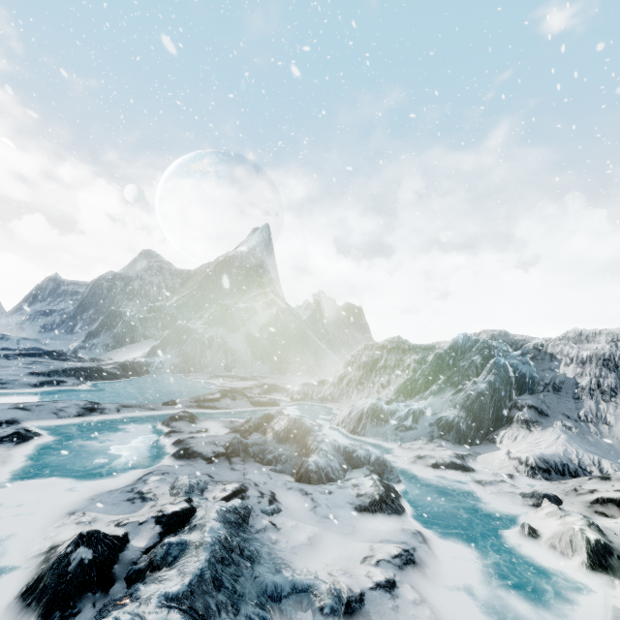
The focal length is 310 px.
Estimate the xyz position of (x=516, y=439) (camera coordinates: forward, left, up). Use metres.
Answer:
(11.89, -7.93, -4.96)

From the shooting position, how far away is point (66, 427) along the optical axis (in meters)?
10.9

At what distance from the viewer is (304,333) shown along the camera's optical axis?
49.1 m

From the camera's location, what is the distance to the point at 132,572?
3836 millimetres

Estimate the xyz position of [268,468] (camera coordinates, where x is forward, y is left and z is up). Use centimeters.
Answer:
(798, 106, -408)

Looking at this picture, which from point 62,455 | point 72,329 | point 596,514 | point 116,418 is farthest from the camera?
point 72,329

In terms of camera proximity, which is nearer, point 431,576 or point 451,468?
point 431,576

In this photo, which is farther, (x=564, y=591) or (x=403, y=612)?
(x=564, y=591)

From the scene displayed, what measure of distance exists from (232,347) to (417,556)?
38.5 metres

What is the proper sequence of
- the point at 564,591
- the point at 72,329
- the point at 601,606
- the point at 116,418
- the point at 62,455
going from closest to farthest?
the point at 601,606, the point at 564,591, the point at 62,455, the point at 116,418, the point at 72,329

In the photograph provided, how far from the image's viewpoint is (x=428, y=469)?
941 centimetres

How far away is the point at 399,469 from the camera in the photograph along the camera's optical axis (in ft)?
31.5

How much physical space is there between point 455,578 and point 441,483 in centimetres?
426

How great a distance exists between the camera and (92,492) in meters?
6.20

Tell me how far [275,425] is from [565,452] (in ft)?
31.3

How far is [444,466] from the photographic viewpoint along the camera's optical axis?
9.55 metres

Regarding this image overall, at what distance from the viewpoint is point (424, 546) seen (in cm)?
527

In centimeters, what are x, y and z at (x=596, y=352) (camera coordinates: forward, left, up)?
(1405, -1298, -191)

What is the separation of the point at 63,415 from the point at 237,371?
88.0 feet

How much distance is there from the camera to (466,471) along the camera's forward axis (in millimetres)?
9406

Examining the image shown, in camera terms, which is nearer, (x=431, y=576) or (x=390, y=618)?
(x=390, y=618)

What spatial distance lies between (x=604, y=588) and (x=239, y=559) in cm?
554

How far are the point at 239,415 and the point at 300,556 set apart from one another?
11.7 metres
